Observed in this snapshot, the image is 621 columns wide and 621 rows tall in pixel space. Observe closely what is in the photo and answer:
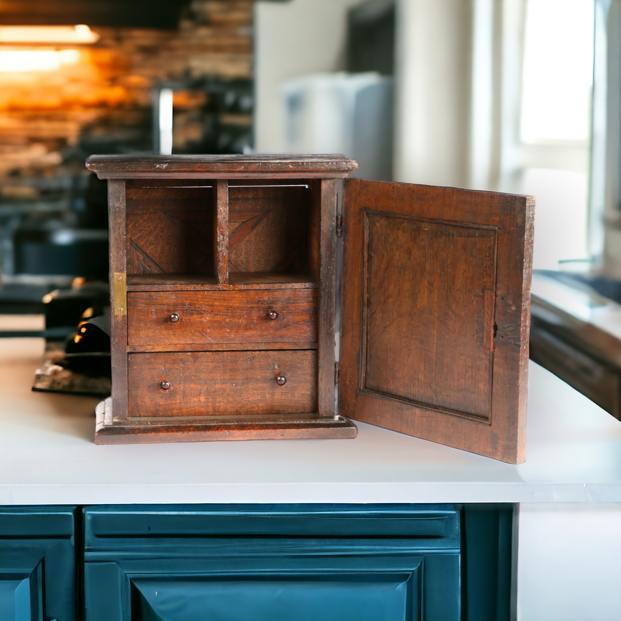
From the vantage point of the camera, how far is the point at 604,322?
1.51 meters

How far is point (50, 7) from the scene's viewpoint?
237cm

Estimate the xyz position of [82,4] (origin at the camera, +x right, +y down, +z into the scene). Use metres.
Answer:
(-0.75, -1.01, 2.37)

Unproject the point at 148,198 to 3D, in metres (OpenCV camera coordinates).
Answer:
(-0.26, -0.18, 1.14)

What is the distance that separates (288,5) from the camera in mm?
2414

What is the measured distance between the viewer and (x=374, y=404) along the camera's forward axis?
1100mm

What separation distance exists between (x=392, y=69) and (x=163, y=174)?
5.32 ft

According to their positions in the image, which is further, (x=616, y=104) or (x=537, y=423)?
(x=616, y=104)

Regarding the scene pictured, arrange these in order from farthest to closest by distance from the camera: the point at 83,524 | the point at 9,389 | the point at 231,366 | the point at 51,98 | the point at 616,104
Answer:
the point at 51,98 → the point at 616,104 → the point at 9,389 → the point at 231,366 → the point at 83,524

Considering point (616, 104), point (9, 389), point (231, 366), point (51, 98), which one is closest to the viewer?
point (231, 366)

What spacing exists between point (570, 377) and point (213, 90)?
59.9 inches

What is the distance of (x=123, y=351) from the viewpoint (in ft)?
3.41

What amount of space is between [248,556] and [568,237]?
4.19 ft

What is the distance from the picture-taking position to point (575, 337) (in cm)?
156

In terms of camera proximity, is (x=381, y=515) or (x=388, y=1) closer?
(x=381, y=515)

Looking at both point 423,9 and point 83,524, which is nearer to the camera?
point 83,524

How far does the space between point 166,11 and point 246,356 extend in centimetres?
173

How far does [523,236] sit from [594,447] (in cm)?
34

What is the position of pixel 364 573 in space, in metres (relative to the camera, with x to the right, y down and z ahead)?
(0.07, 0.34, 0.92)

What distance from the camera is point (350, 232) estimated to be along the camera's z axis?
1086 mm

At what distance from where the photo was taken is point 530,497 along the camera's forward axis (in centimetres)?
89

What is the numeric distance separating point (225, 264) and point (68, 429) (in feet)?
1.13

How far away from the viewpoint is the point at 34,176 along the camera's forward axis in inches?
94.3
